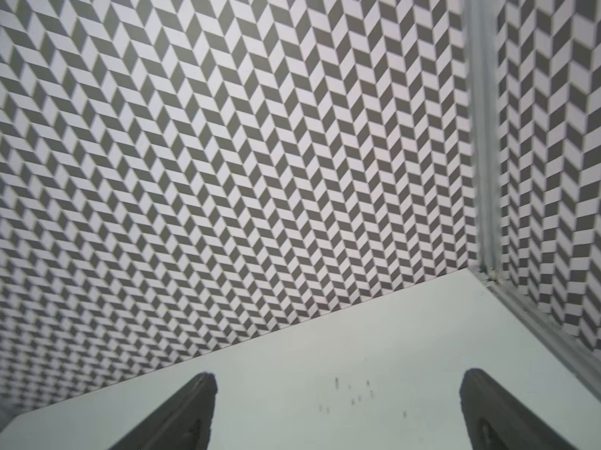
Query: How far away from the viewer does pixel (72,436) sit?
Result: Maybe 52.3 cm.
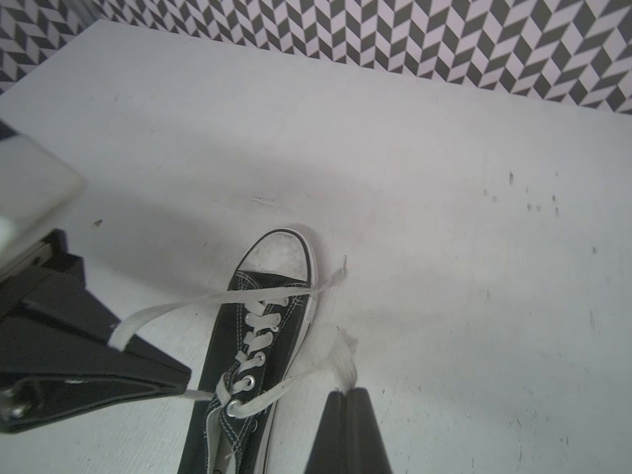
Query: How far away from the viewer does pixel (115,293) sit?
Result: Maybe 28.7 cm.
